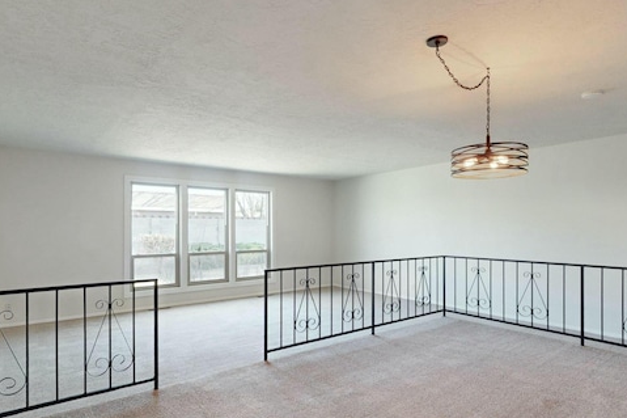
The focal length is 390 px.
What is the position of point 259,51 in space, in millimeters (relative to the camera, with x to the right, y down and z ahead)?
(-352, -1020, 2576)

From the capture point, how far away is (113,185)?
6.12 m

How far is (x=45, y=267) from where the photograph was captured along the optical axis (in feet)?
18.0

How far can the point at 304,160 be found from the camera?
6342mm

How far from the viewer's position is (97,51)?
256cm

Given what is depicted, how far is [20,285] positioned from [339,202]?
5.96 meters

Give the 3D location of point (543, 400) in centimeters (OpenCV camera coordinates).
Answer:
(174, 145, 288)

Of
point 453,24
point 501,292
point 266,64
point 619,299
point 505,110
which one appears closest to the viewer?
point 453,24

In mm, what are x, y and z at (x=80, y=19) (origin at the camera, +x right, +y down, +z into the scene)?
(-1291, -1045, 2183)

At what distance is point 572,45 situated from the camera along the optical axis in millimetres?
2504

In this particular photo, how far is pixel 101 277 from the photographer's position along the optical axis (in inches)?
233

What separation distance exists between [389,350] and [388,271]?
372 centimetres

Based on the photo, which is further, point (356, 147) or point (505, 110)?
point (356, 147)

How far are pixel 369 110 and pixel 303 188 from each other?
471 centimetres

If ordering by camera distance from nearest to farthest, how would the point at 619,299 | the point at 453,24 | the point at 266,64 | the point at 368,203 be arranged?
the point at 453,24, the point at 266,64, the point at 619,299, the point at 368,203

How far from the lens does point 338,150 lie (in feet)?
18.3

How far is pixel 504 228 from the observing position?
19.3ft

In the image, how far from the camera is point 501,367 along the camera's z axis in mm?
3558

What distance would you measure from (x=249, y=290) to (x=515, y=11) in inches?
254

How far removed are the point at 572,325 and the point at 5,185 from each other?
7.93m

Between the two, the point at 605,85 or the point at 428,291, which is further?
the point at 428,291

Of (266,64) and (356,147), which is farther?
(356,147)

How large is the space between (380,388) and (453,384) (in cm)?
63
